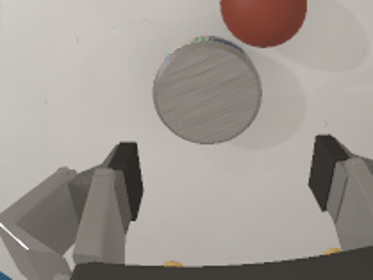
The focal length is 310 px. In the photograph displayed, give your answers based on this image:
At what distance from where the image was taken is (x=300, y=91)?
0.258 metres

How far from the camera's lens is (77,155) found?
1.010ft

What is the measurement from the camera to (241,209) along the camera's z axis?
323 millimetres

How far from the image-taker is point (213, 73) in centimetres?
22.1

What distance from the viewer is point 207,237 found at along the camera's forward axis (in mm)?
347

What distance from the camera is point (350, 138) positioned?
0.904 ft
